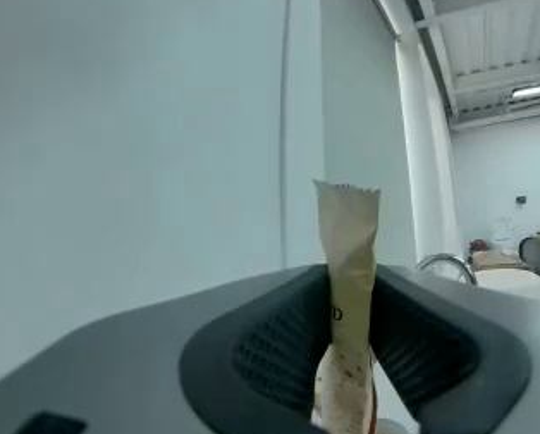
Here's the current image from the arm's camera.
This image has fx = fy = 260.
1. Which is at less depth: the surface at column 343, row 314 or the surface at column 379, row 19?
The surface at column 343, row 314 and the surface at column 379, row 19 differ in depth, and the closer of them is the surface at column 343, row 314.
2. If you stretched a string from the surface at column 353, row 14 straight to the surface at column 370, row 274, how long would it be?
Taking depth into account, the surface at column 353, row 14 and the surface at column 370, row 274 are 1.45 m apart.
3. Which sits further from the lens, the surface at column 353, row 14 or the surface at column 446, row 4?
Measured from the camera, the farther of the surface at column 446, row 4 and the surface at column 353, row 14 is the surface at column 446, row 4.
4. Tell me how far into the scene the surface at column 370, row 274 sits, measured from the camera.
From the viewpoint of this photo, the surface at column 370, row 274 is 0.09 m away.
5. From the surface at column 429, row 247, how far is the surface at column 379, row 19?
The distance from the surface at column 429, row 247 to the surface at column 379, row 19 is 1.79 m.
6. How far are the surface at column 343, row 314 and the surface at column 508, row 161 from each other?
The surface at column 343, row 314 and the surface at column 508, row 161 are 5.04 m apart.
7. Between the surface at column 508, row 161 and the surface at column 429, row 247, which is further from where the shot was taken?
Measured from the camera, the farther of the surface at column 429, row 247 and the surface at column 508, row 161 is the surface at column 508, row 161.
